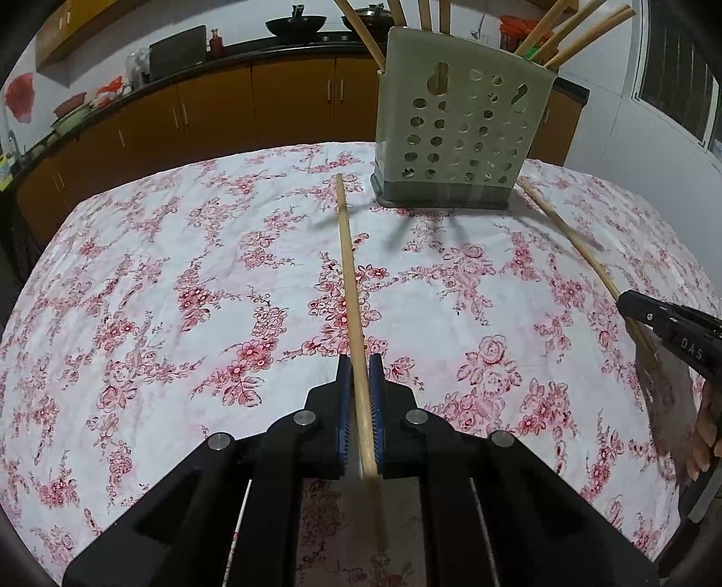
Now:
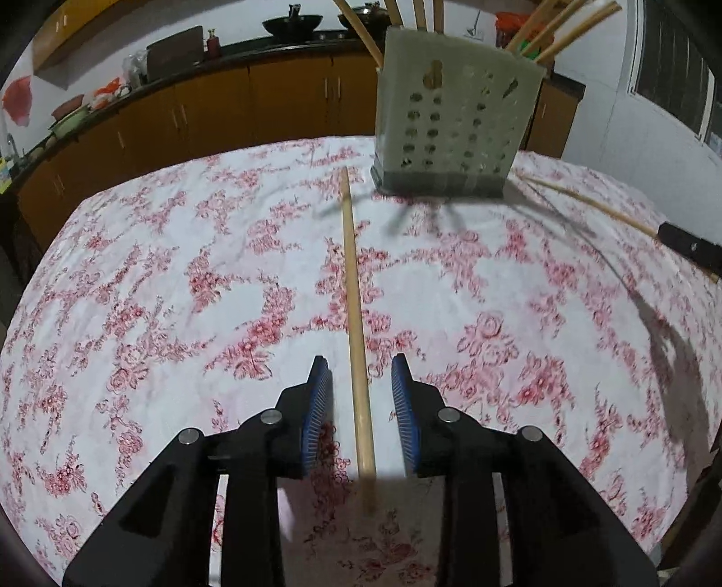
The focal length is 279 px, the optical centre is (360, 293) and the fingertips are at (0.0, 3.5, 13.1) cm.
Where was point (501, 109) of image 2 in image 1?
[509, 116]
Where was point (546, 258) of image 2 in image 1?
[552, 275]
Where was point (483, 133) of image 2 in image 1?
[490, 141]
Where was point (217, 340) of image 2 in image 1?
[205, 362]
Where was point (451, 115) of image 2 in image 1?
[456, 122]
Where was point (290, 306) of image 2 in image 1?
[282, 328]
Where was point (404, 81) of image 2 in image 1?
[407, 84]
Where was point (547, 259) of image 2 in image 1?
[553, 276]
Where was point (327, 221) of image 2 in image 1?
[323, 234]
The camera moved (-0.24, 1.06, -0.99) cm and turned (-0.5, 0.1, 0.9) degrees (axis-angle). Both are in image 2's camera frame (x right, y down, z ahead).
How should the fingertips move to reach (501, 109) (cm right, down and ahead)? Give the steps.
In image 1: (509, 116)
Lens distortion: too large to triangulate
Depth ~ 16.8 cm
Right of the camera ~ 11.5 cm
Down from the camera ~ -14.9 cm
From the fingertips = (right, down, depth) - fingertips = (11.5, -14.9, 16.8) - (0.0, 3.5, 13.1) = (11.5, -18.4, 3.7) cm
Would the fingertips close on that exact spot? no
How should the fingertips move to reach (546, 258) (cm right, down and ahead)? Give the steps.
In image 1: (552, 275)
Lens distortion: too large to triangulate
Depth ~ 18.8 cm
Right of the camera ~ 15.0 cm
Down from the camera ~ -2.8 cm
From the fingertips = (right, down, depth) - fingertips = (15.0, -2.8, 18.8) - (0.0, 3.5, 13.1) = (15.0, -6.3, 5.7) cm
Would the fingertips close on that exact spot? no
